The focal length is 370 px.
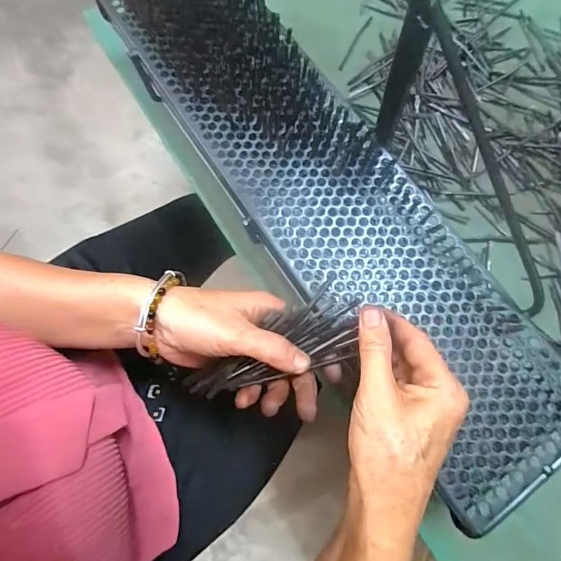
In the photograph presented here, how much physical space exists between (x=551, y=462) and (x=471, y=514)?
73 mm

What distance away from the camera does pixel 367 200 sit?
1.082 ft

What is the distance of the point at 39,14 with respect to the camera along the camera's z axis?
1248mm

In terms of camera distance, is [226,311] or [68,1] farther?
[68,1]

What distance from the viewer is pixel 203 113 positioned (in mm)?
355

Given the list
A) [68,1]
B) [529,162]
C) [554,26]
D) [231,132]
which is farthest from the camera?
[68,1]

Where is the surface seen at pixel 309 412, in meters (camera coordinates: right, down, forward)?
(0.022, 0.091, 0.273)

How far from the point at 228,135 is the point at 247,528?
942 millimetres

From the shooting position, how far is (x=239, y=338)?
0.259m

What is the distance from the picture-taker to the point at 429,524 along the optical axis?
0.359m

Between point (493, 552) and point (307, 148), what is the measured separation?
406 mm

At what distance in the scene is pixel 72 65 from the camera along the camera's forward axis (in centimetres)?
119.9

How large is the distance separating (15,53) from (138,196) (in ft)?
2.338

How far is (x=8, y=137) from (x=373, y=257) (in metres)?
1.409

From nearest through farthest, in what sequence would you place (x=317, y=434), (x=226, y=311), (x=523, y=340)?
(x=226, y=311) < (x=523, y=340) < (x=317, y=434)

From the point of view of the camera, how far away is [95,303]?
29.2 cm

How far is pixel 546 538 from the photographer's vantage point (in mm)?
350

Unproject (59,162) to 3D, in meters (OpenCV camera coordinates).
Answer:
(-0.687, -0.380, 1.207)

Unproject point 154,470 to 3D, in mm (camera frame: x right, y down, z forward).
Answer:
(-112, 171, 374)

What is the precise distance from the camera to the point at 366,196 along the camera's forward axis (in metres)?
0.331

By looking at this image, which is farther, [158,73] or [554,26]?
[554,26]

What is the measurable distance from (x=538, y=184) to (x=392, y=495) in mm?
391

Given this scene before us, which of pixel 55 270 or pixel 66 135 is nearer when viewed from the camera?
pixel 55 270
